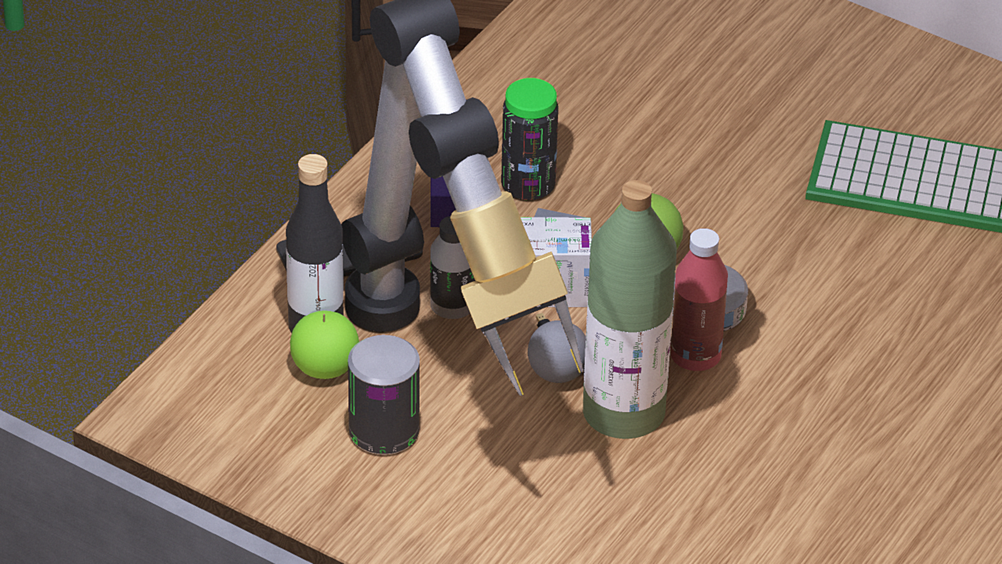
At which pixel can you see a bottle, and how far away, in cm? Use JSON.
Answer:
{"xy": [629, 319], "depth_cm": 378.2}

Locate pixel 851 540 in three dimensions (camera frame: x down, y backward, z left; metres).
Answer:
(0.264, -3.801, -0.359)

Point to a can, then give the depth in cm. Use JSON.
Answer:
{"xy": [383, 394], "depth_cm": 381.1}

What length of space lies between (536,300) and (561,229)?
0.34 m

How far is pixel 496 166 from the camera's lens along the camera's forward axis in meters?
4.21

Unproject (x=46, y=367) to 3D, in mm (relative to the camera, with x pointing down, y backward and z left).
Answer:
(112, -4853, 595)

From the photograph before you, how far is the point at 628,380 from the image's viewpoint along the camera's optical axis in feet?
12.61

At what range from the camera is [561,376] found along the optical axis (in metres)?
3.93

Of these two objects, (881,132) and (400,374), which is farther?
(881,132)

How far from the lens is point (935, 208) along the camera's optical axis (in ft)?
13.63

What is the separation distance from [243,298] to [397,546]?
40.6cm

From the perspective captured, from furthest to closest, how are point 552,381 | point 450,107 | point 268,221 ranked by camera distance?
point 268,221 → point 552,381 → point 450,107

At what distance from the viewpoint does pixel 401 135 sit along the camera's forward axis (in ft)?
12.46

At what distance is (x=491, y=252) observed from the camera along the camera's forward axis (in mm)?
3665

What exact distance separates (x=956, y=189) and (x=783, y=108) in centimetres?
24.4

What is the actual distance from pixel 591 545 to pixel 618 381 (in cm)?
17.8

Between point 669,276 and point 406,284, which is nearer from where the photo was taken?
point 669,276

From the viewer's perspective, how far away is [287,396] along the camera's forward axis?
12.917 ft

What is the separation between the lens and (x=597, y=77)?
170.59 inches
